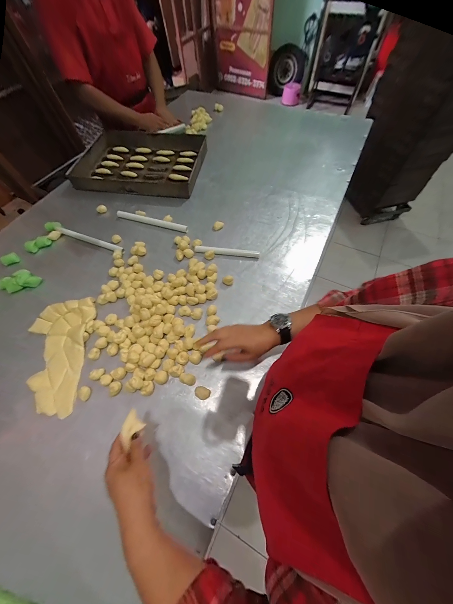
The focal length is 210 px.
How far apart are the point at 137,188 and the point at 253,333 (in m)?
0.777

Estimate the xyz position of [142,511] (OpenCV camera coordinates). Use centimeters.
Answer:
(-11.3, 28.3, 28.3)

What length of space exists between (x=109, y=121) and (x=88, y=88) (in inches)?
5.40

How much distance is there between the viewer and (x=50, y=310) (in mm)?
598

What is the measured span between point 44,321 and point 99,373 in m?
0.246

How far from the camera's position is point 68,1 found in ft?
2.527

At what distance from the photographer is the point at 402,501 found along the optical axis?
4.76 inches

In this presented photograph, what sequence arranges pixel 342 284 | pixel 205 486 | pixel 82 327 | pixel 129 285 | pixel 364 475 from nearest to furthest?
pixel 364 475, pixel 205 486, pixel 82 327, pixel 129 285, pixel 342 284

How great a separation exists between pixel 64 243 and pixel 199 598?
36.31 inches

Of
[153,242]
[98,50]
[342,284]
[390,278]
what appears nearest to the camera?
[390,278]

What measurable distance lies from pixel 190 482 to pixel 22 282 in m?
0.729

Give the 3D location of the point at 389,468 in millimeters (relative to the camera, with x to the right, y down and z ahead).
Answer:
(107, 109, 137)

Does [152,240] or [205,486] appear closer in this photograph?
[205,486]

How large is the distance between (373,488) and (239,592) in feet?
0.896

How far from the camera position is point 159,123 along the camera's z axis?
1.066 metres

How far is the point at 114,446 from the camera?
35.1 cm

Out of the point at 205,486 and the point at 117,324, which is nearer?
the point at 205,486

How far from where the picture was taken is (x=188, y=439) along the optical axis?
446 millimetres

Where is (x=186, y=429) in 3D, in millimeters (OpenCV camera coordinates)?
(-86, 278, 456)

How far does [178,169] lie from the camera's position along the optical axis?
3.041 feet

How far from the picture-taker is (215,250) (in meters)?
0.673

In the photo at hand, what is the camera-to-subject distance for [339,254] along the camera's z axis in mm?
1699
